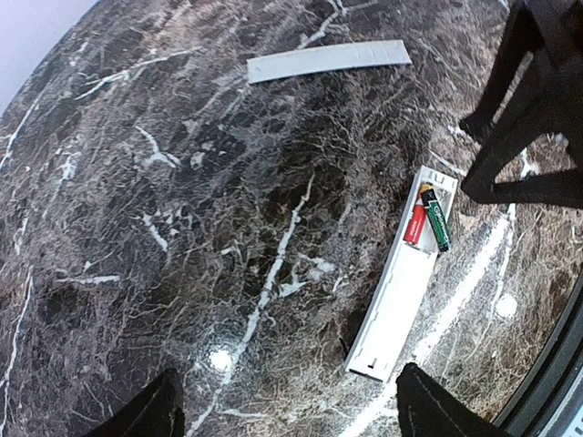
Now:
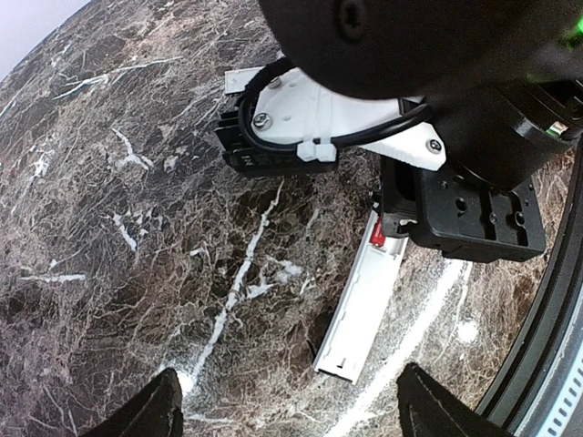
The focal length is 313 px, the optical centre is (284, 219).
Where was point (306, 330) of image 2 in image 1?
[339, 328]
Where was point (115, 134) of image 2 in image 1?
[139, 132]
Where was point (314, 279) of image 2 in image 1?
[347, 276]
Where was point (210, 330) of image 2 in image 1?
[244, 328]
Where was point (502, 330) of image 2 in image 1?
[536, 328]
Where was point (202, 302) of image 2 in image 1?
[235, 301]
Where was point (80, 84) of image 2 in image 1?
[101, 82]
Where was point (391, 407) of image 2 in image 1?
hidden
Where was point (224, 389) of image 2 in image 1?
[258, 385]
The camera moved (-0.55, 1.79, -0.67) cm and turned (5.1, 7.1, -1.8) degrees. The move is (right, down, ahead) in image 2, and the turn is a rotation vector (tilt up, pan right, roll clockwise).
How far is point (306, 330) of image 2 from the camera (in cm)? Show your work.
In image 1: (339, 328)
Lens distortion: too large to triangulate
Depth by eye ~ 21.3 cm
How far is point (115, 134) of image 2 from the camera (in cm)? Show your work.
In image 1: (139, 132)
Lens distortion: too large to triangulate
Depth by eye ~ 26.5 cm
